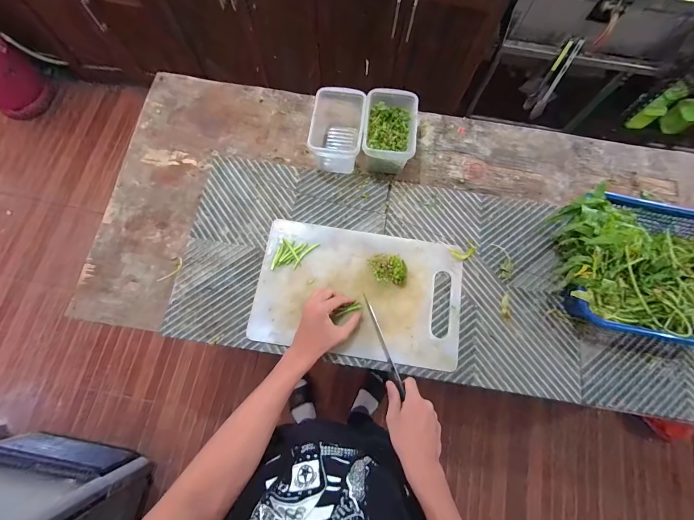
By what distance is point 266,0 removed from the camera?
4.023ft

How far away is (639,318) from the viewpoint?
598 mm

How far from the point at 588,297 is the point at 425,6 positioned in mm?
1121

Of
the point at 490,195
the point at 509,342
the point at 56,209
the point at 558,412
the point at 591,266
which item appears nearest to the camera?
the point at 591,266

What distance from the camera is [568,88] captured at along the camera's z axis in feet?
4.57

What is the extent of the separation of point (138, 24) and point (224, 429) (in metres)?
1.94

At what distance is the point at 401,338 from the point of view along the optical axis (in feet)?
2.00

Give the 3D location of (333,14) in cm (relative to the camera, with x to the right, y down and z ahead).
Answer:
(-5.2, -94.2, 123.1)

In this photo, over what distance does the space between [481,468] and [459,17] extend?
5.953 ft

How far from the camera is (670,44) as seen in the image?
106.9 centimetres

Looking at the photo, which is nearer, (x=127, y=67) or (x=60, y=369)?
(x=60, y=369)

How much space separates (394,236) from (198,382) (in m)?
1.22

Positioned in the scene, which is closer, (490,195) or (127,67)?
(490,195)

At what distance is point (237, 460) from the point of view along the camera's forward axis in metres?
0.43

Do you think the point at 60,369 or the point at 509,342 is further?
the point at 60,369

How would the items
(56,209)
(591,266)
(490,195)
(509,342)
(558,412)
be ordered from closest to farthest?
(591,266)
(509,342)
(490,195)
(558,412)
(56,209)

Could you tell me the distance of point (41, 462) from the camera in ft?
3.60

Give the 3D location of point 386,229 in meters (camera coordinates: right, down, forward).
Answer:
(0.085, -0.065, 0.681)

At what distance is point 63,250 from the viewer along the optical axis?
1.62 metres

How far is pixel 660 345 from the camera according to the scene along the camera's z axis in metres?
0.62

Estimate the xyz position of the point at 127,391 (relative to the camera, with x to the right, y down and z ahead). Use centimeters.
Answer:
(-97.4, 58.5, 142.4)

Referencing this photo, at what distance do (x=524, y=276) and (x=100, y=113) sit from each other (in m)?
2.25

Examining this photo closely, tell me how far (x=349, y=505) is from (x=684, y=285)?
0.71 metres
